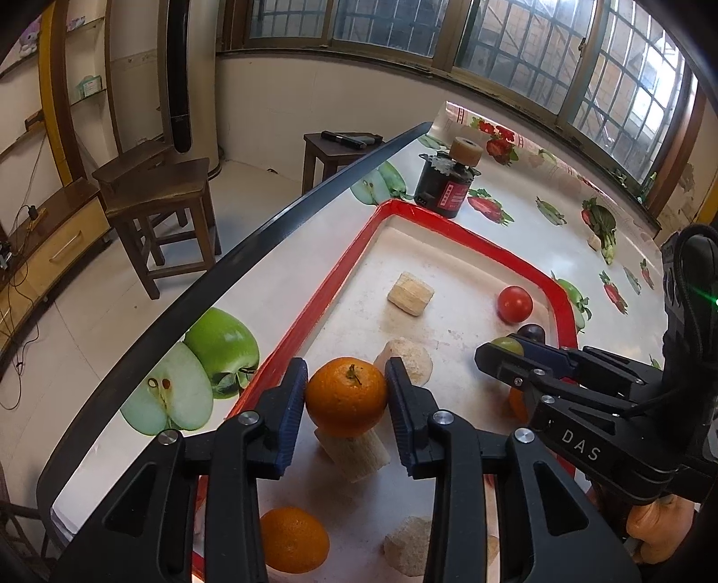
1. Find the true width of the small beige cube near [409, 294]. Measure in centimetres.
around 2.6 cm
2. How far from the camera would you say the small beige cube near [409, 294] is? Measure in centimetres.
around 18.3 cm
